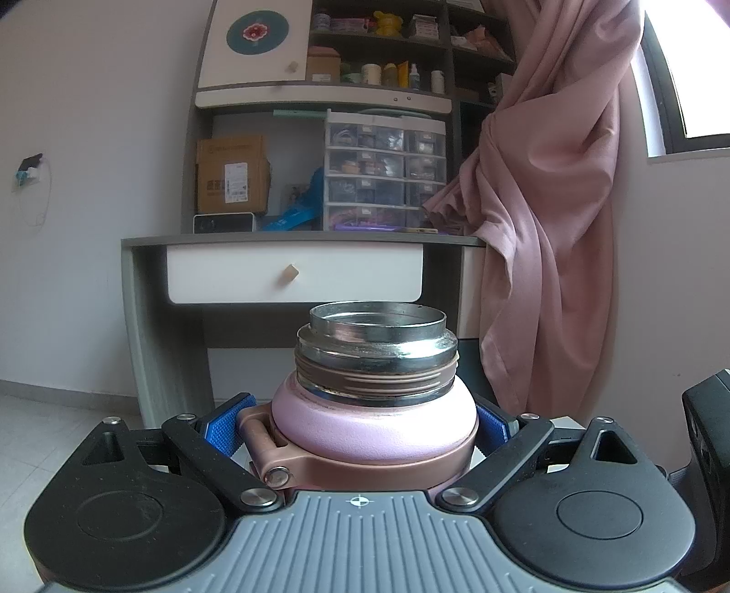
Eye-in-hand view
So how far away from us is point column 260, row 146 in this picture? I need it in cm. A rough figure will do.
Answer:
104 cm from the camera.
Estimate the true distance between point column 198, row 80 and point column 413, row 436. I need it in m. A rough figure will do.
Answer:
Around 1.33 m.
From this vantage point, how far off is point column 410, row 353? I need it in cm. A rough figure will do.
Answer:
It's about 9 cm away.
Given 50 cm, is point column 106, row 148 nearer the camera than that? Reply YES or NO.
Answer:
NO.
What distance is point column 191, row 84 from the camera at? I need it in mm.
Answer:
1087 mm.
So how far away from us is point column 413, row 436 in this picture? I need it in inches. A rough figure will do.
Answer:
4 in, roughly.
